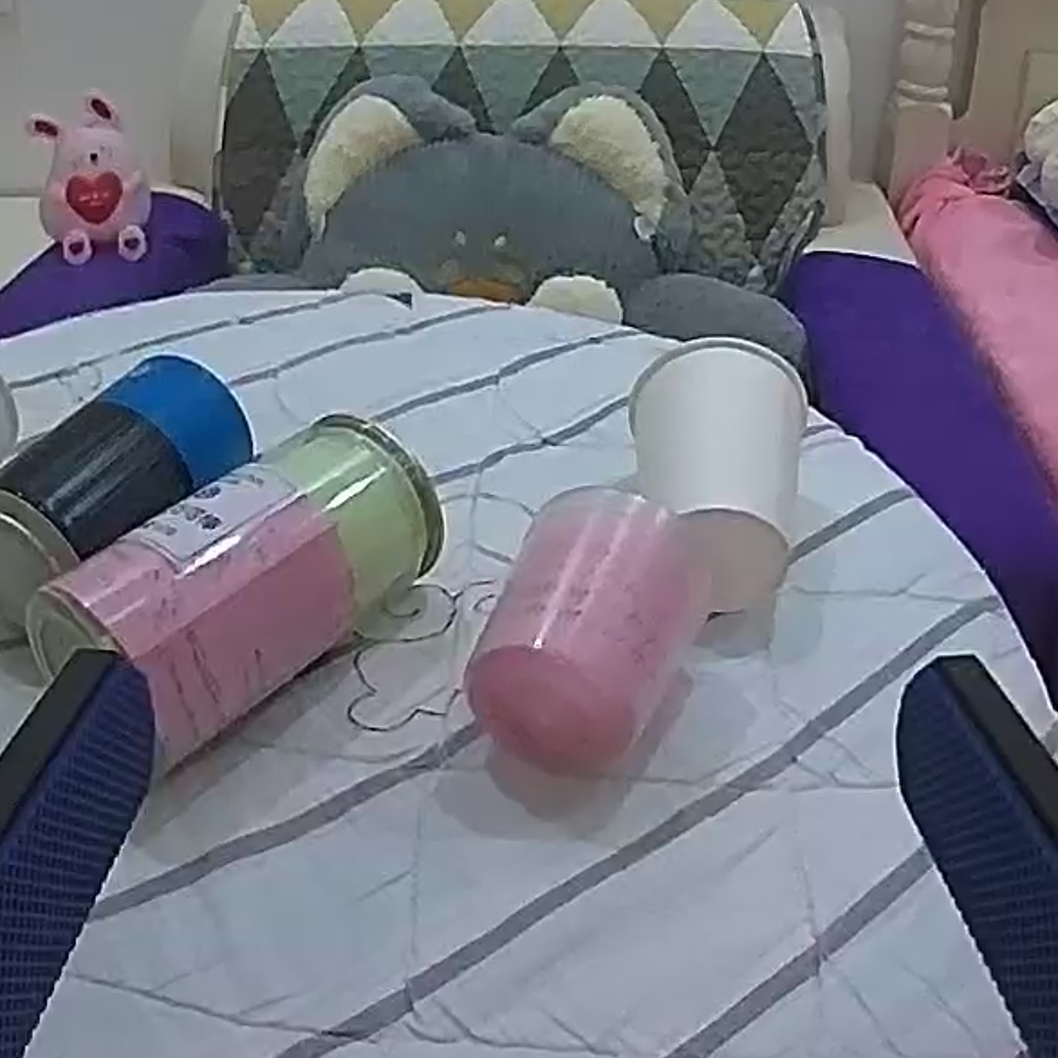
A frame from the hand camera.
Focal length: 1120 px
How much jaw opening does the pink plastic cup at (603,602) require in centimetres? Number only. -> 5.4
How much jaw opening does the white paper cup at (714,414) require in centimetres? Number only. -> 5.6
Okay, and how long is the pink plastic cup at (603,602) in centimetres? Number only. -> 8.4
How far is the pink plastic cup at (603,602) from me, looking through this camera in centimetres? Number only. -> 31.3
